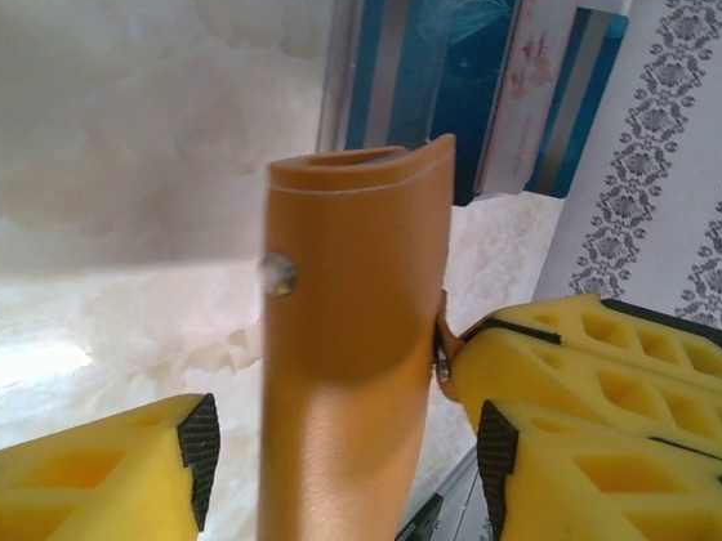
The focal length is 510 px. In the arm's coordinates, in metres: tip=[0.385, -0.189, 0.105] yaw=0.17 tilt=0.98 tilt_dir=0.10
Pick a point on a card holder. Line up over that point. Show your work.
Card holder: at (347, 309)
Going straight down, the gripper lands at: (78, 269)
Gap right in the picture: about 0.021 m
Gap up in the picture: about 0.005 m (as if seen from straight overhead; perspective puts the point's pixel below the landing spot)
Picture right, in the arm's axes = (cos(yaw), sin(yaw)) = (cos(0.17), sin(0.17)) = (0.986, 0.169)
Picture up, in the arm's axes = (-sin(yaw), cos(yaw)) = (-0.169, 0.986)
Move = gap right * picture right + gap up * picture up = 0.021 * (0.986, 0.169) + 0.005 * (-0.169, 0.986) = (0.020, 0.008) m
Goal = tip + move = (0.385, -0.189) + (0.020, 0.008) = (0.405, -0.181) m
Distance to move = sqrt(0.020^2 + 0.008^2) = 0.022 m
Lined up to begin with (within 0.02 m)? 0.022 >= 0.02, so no
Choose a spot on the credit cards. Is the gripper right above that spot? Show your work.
Credit cards: at (457, 65)
Going straight down, the gripper lands at: (78, 269)
Gap right in the picture: about 0.127 m
Gap up in the picture: about 0.039 m
Picture right, in the arm's axes = (cos(yaw), sin(yaw)) = (cos(0.17), sin(0.17)) = (0.986, 0.169)
Picture up, in the arm's axes = (-sin(yaw), cos(yaw)) = (-0.169, 0.986)
Move = gap right * picture right + gap up * picture up = 0.127 * (0.986, 0.169) + 0.039 * (-0.169, 0.986) = (0.119, 0.060) m
Goal = tip + move = (0.385, -0.189) + (0.119, 0.060) = (0.504, -0.129) m
Distance to move = sqrt(0.119^2 + 0.060^2) = 0.133 m
Lined up (within 0.02 m)? 0.133 >= 0.02, so no
